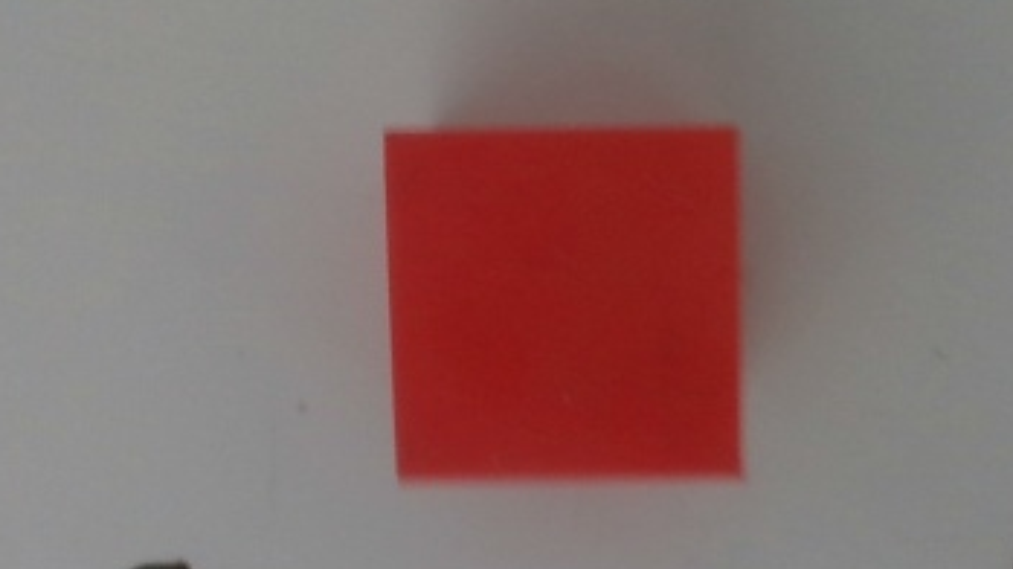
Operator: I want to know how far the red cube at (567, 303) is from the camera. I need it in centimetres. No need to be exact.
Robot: 18 centimetres.
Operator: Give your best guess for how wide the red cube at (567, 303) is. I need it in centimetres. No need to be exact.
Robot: 5 centimetres.
